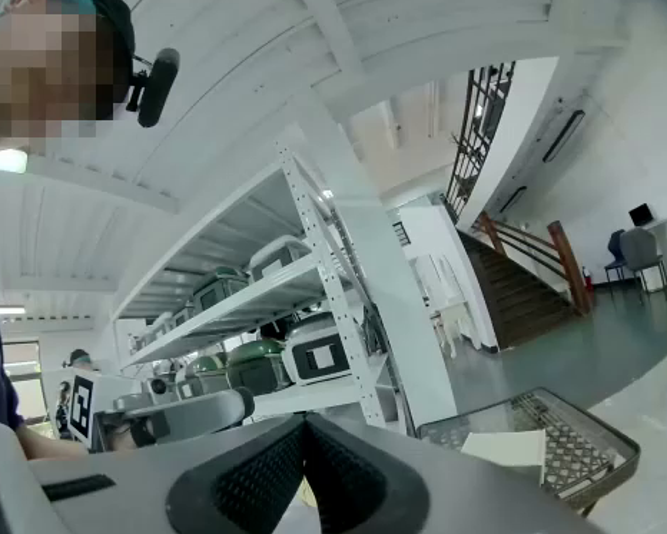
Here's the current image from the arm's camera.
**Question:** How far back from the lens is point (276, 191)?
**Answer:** 86.0 centimeters

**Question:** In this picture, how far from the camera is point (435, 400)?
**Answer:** 83.7 centimeters

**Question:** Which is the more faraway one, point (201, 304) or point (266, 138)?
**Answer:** point (266, 138)

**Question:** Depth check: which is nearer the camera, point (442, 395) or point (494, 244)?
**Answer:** point (442, 395)

